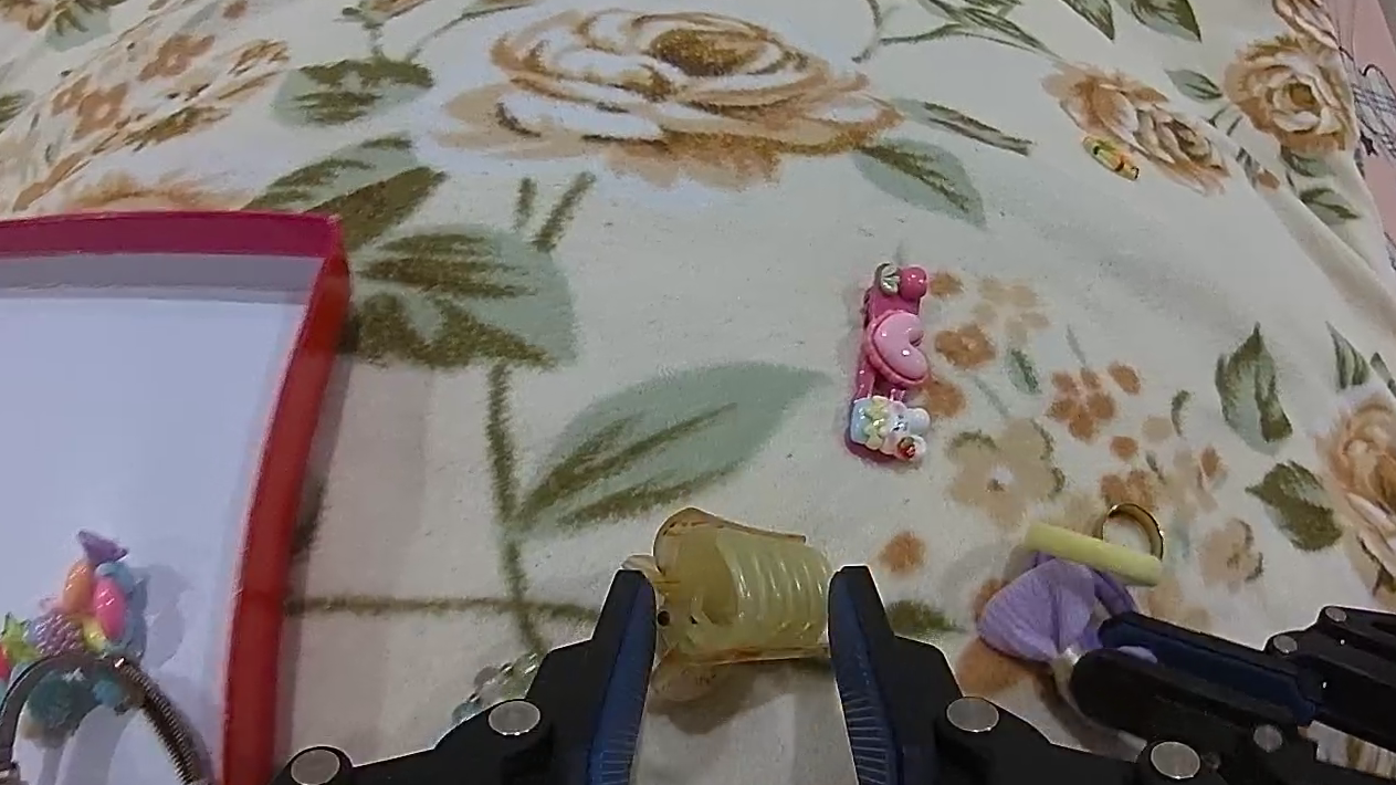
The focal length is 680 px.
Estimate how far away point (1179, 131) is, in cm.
33.6
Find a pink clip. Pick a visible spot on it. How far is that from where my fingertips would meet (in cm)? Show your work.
Where the fingertips would meet: pixel (742, 594), depth ~ 13.1 cm
Pink clip: pixel (882, 419), depth ~ 17.1 cm
Ahead = object depth - fingertip depth = 17.1 - 13.1 = 4.0 cm
Right of the fingertips ~ 3.6 cm
Down from the fingertips ~ -3.4 cm
Straight-line distance = sqrt(ahead**2 + right**2 + down**2) = sqrt(4.0**2 + 3.6**2 + (-3.4)**2) = 6.4 cm
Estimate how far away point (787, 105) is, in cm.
23.2
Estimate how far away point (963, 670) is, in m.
0.14
